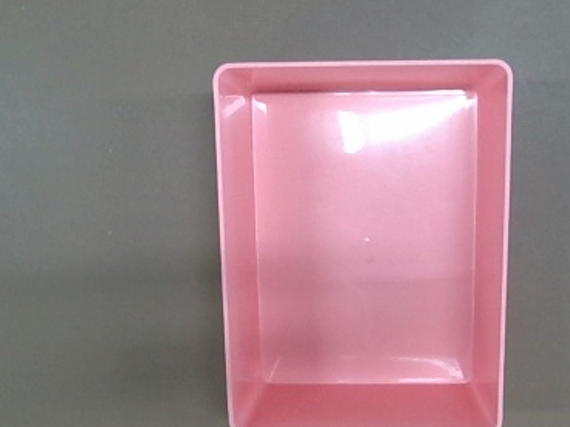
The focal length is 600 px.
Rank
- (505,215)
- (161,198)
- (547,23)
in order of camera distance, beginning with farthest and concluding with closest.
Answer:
(161,198), (547,23), (505,215)

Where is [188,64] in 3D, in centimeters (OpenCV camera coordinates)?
(-9.1, -14.3, 60.4)

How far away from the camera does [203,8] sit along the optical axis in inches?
23.50

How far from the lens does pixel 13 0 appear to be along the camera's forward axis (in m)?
0.624

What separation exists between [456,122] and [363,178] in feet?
0.343

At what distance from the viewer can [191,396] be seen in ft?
2.092

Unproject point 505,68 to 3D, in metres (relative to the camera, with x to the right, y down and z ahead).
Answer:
(0.175, -0.115, 0.465)

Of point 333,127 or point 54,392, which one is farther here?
point 54,392

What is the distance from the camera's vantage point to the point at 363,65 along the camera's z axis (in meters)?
0.485

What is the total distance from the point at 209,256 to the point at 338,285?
0.438 feet

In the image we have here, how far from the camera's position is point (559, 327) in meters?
0.573

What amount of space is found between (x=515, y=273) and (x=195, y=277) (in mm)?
323

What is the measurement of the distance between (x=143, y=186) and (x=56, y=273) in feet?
0.430

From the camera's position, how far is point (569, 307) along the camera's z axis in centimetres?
57.0

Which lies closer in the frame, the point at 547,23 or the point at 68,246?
the point at 547,23

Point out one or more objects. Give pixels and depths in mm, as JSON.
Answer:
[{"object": "pink bin", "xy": [364, 252], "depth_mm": 595}]

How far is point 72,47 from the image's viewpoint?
61.9cm

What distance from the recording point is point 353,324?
604 millimetres
